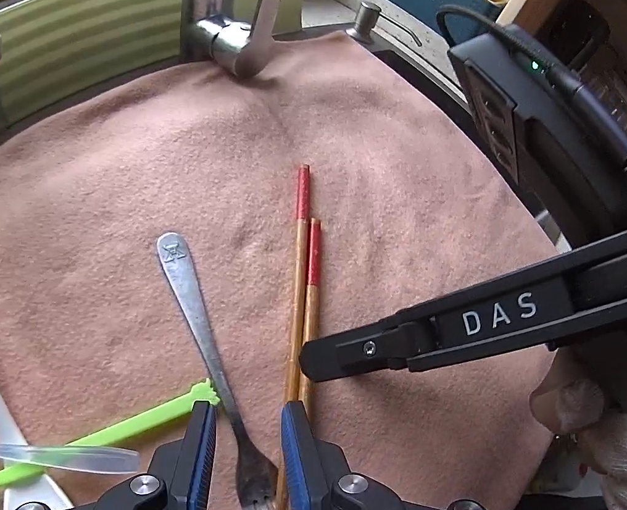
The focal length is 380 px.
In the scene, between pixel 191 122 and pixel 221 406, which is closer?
pixel 221 406

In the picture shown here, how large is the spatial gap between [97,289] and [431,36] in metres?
0.54

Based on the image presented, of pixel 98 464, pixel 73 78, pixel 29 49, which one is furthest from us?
pixel 73 78

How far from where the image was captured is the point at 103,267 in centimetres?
17.5

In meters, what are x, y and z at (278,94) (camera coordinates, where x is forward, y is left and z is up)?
(0.278, 0.023, 0.126)

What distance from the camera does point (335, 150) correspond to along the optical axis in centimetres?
26.9

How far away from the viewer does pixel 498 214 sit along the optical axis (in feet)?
0.98

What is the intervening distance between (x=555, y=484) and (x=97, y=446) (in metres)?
0.30

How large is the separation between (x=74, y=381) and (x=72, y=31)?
0.910 feet

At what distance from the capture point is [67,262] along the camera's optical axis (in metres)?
0.17

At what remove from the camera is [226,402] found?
162 mm

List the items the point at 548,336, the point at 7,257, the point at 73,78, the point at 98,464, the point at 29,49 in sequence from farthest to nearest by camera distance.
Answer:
1. the point at 73,78
2. the point at 29,49
3. the point at 7,257
4. the point at 98,464
5. the point at 548,336

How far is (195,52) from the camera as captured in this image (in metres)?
0.28

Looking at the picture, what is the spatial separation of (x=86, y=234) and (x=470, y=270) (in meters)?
0.25

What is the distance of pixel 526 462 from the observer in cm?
20.3

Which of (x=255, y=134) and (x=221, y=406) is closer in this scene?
(x=221, y=406)

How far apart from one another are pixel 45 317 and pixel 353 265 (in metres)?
0.17

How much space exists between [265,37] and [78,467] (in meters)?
0.30

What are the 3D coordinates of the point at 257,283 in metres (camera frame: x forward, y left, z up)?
(0.198, 0.030, -0.015)

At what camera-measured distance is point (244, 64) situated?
268 mm

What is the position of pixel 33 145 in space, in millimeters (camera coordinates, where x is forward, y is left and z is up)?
(198, 182, 83)

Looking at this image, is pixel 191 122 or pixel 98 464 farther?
pixel 191 122

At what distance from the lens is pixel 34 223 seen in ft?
0.57
